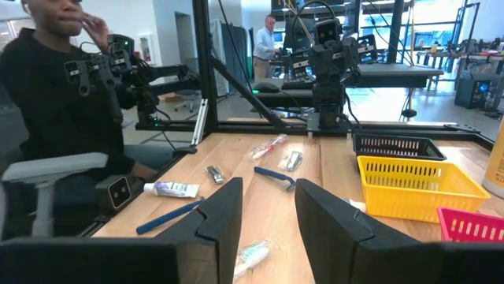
Question: To get the small yellow plastic basket at x=398, y=197 more centred, should the arm rotate the camera a bit right?
Answer: Yes

Question: If a spotlight crossed the photo starting at the right edge, would it light the red basket at x=466, y=226 after or before lighting the centre?
Answer: Before

Question: If the photo were rotated a quarter turn counterclockwise, would the small yellow plastic basket at x=398, y=197 end up nearer the top or bottom?
Answer: Top

